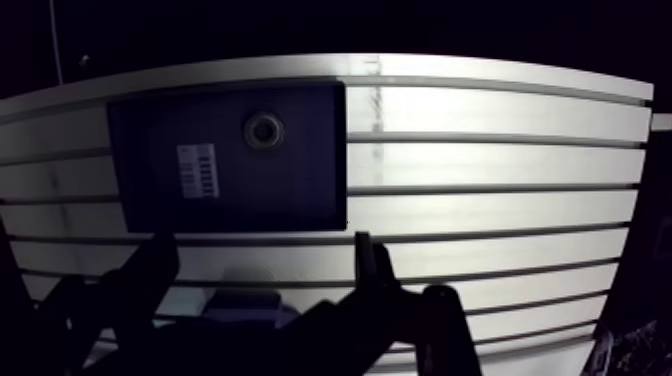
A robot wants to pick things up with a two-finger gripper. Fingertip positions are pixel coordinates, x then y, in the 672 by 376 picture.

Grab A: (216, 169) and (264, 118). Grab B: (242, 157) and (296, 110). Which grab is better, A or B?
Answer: B

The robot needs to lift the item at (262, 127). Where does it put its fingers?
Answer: [[241, 109], [290, 152]]

